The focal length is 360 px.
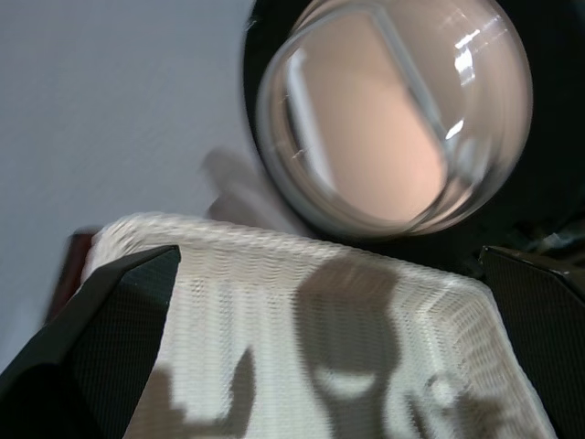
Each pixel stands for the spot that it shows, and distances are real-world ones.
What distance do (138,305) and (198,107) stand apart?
865 millimetres

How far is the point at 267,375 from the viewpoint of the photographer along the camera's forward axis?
31.6 centimetres

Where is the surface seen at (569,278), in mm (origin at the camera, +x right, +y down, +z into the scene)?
(61, 12, 77)

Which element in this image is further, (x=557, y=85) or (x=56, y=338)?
(x=557, y=85)

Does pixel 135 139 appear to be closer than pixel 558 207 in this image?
No

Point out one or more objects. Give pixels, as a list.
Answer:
- glass door (392,110)

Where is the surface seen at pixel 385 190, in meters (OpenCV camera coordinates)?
(0.101, -0.036, 0.383)

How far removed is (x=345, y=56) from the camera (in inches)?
14.22

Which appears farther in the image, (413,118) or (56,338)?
(413,118)

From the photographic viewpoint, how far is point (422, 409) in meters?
0.384

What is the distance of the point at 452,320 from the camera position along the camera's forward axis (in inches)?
18.51

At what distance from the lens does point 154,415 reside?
257 millimetres

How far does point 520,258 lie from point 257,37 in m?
0.475

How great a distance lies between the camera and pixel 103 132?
73.2 centimetres

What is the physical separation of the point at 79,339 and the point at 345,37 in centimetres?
37.0

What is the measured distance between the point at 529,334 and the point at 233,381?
26.0 centimetres

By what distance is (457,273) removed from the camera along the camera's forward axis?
0.451 metres

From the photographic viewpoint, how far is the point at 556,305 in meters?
0.078
